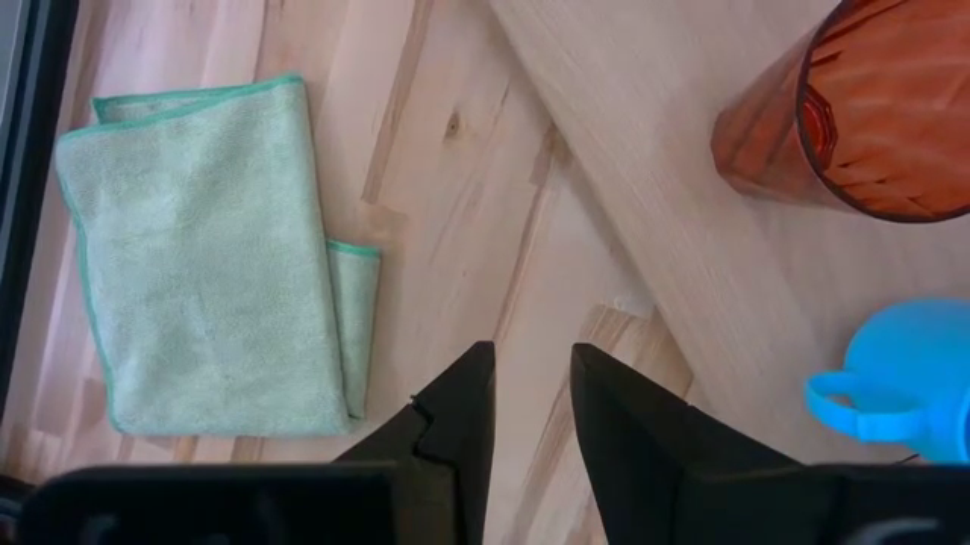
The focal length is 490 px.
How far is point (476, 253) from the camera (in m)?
0.345
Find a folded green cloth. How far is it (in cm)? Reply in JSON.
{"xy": [212, 259], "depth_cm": 34.2}
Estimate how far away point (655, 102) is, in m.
0.284
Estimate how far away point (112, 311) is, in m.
0.350
